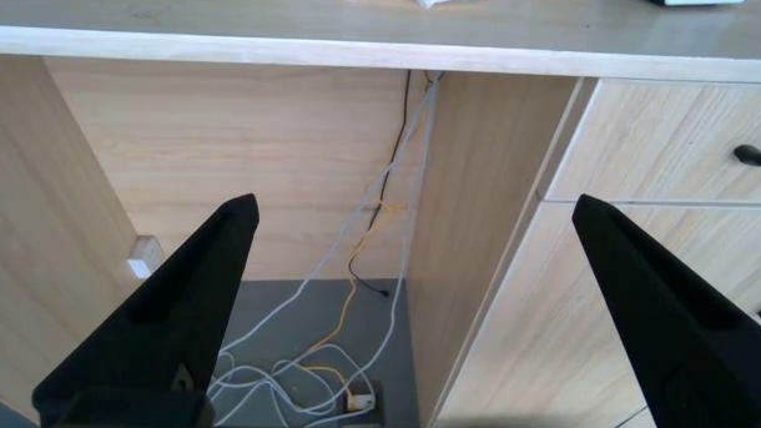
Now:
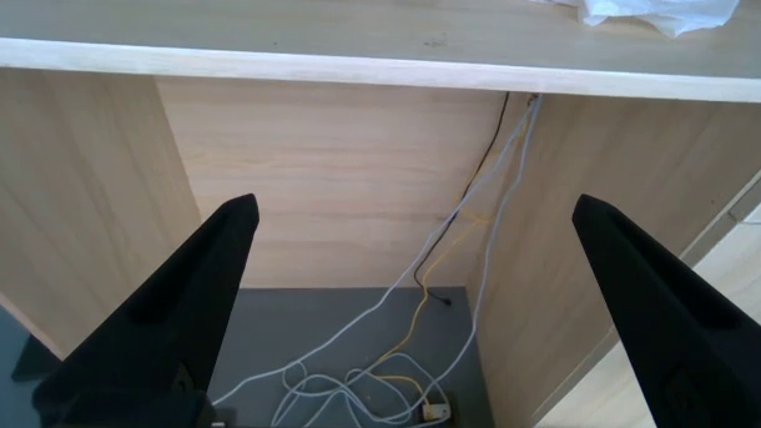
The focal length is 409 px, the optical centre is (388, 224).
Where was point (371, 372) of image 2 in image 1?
[299, 363]
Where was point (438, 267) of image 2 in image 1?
[373, 258]
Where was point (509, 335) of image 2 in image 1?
[425, 324]
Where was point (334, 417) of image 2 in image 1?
[257, 408]
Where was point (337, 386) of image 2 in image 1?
[262, 377]
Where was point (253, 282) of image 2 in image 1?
hidden
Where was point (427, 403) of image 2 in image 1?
[350, 394]
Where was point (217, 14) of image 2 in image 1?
out of view
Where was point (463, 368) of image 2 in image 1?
[393, 359]
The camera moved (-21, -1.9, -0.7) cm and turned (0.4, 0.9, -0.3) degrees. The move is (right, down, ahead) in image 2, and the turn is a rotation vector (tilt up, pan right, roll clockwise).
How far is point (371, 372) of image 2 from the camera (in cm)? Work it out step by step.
Match in image 1: (299, 363)
Lens distortion: small
With the camera's turn undone = (299, 363) rotated by (-0.4, -0.9, 0.3) degrees = (291, 366)
Parallax in x = 291 - 371 = -80 px
Pixels from centre = 291 - 388 = -97 px
Depth = (focal length * move right - pixels from centre * move ahead) / parallax = (409 * (-21) - (-97) * (-0.7)) / (-80) = (-8589 - 67.9) / (-80) = -8656.9 / (-80) = 108.2 cm
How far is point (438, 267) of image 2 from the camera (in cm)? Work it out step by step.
Match in image 1: (373, 258)
Lens distortion: small
With the camera's turn undone = (373, 258) rotated by (-0.4, -0.9, 0.3) degrees = (366, 261)
Parallax in x = 366 - 438 = -72 px
Pixels from centre = 366 - 388 = -22 px
Depth = (focal length * move right - pixels from centre * move ahead) / parallax = (409 * (-21) - (-22) * (-0.7)) / (-72) = (-8589 - 15.4) / (-72) = -8604.4 / (-72) = 119.5 cm
